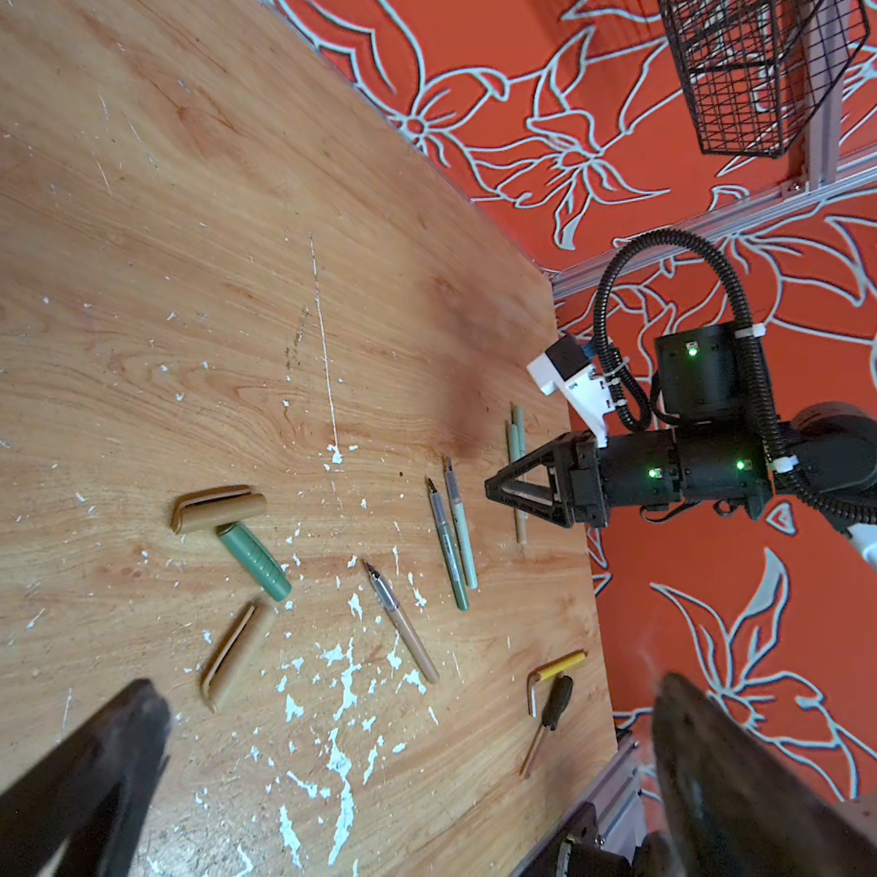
Compared with the jaws, the dark green cap at (255, 561) is further to the left in the image.
Horizontal centring requires the tan cap at (218, 510) to move toward the right.
